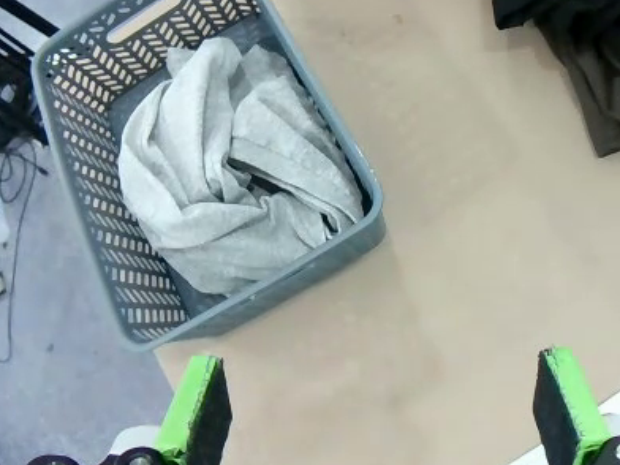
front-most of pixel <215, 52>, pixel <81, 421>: Pixel <215, 52>
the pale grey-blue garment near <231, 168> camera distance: 482 millimetres
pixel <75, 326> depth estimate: 1591 millimetres
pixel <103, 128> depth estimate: 572 millimetres
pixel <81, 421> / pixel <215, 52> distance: 1416 millimetres
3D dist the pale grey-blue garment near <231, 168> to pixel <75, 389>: 1359 millimetres
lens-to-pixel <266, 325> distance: 523 millimetres
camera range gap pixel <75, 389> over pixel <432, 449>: 1095 millimetres
